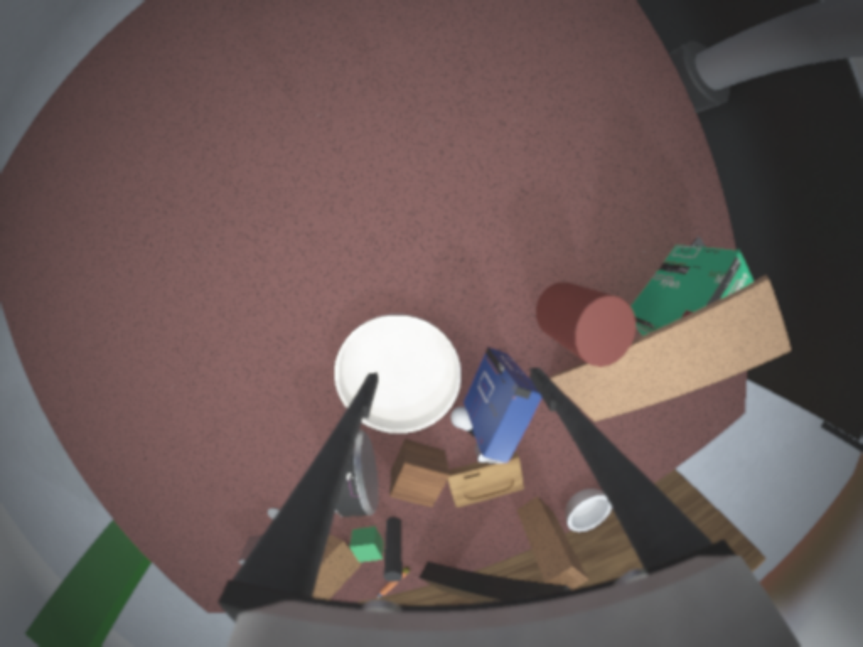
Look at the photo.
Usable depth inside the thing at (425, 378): 17 mm
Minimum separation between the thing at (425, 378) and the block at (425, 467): 20 mm
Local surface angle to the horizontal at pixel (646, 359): 43°
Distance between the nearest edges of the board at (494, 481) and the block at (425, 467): 12 mm
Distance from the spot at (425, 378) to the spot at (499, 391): 89 mm
